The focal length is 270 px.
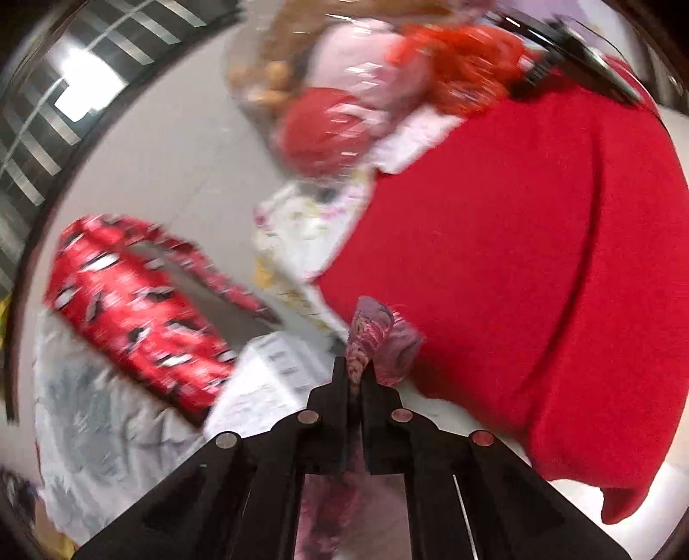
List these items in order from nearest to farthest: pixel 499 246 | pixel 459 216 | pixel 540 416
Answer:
1. pixel 540 416
2. pixel 499 246
3. pixel 459 216

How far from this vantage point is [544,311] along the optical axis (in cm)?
12.8

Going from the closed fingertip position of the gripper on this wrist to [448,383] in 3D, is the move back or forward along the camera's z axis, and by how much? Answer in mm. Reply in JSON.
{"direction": "forward", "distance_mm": 33}

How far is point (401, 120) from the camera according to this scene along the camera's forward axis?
0.305 m

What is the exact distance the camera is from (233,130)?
0.468 meters

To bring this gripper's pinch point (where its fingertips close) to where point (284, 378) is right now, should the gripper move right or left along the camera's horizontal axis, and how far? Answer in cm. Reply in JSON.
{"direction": "left", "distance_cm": 6.1}

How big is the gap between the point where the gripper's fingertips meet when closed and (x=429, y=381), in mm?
80

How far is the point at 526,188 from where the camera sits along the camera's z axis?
0.548ft

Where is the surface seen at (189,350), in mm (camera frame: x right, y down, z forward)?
(-210, 74, 296)

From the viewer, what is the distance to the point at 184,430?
0.758 ft

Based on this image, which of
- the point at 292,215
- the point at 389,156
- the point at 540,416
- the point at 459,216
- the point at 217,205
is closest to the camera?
the point at 540,416

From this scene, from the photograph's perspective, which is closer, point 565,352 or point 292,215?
point 565,352

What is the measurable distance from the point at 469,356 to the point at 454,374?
0.051 ft

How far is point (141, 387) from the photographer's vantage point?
0.237 metres

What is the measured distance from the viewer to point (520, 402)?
11.8 cm

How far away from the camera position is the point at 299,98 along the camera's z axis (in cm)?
28.9

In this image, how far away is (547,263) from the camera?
0.447 ft

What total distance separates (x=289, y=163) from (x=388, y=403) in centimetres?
36.9

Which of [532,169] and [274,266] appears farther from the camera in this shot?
[274,266]

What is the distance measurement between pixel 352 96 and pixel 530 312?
0.310 meters

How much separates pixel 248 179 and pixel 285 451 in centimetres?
59.1

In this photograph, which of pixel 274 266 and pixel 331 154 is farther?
pixel 274 266

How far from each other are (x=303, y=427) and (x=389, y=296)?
153mm

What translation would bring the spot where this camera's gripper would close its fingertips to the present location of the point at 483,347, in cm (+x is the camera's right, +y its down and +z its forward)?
(8.2, -0.4, 1.8)

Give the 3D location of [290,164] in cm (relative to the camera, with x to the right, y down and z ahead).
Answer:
(-8.8, -19.4, 35.4)

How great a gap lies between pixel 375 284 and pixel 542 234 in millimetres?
143

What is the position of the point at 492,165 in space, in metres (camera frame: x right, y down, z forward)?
(0.134, -0.121, 0.200)
